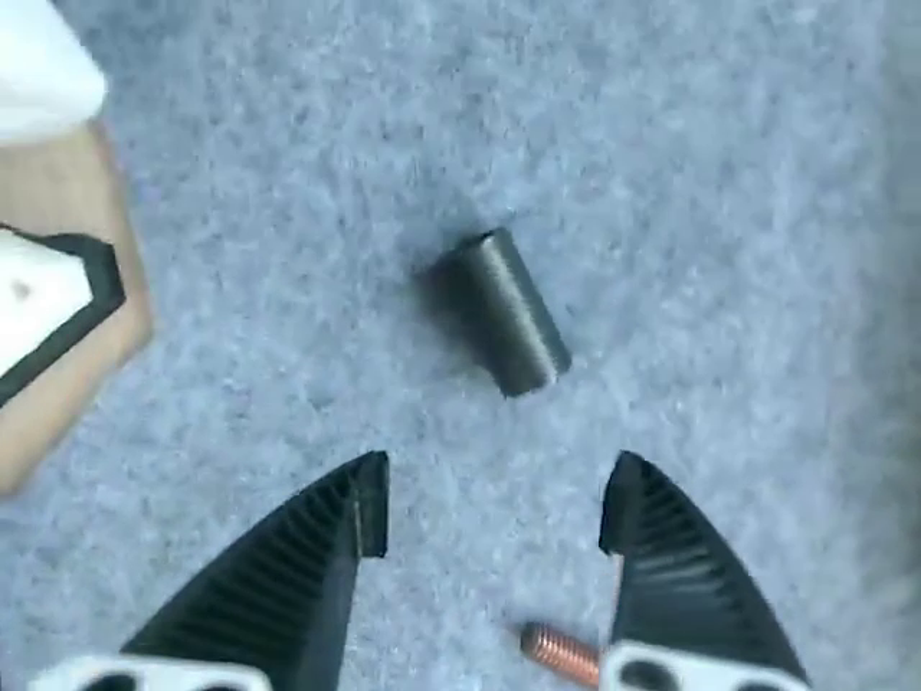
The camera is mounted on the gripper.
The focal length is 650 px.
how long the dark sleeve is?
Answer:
37 millimeters
